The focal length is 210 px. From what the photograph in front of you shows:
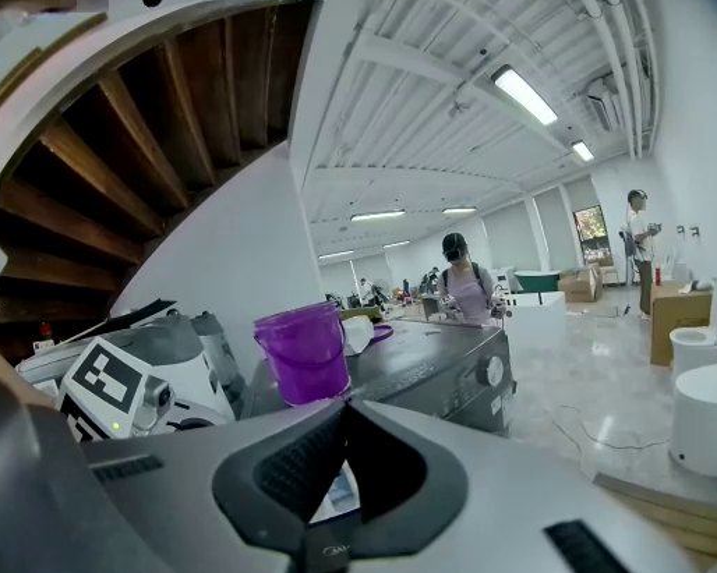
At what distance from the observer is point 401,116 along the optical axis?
1.859 metres

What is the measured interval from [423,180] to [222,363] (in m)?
3.628

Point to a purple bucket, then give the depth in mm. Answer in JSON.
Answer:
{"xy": [304, 350], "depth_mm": 327}

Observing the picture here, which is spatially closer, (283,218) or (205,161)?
(205,161)

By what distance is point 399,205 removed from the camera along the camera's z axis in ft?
13.584

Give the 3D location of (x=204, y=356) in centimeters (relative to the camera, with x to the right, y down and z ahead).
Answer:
(-49.6, 22.0, 56.2)

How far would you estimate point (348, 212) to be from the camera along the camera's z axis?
4086 millimetres

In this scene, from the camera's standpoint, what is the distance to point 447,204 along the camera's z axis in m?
4.431

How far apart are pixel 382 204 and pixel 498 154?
2277 mm

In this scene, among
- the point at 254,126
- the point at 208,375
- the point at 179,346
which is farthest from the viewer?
the point at 254,126

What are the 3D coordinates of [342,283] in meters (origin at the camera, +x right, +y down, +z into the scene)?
(-0.375, -0.067, 4.898)

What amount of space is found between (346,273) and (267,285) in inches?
131.90

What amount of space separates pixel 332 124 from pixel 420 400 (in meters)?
2.350

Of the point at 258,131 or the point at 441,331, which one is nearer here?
the point at 441,331

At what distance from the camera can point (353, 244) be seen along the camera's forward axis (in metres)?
4.745

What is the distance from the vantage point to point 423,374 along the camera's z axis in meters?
0.348

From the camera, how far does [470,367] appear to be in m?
0.376

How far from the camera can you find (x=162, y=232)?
3.976 ft
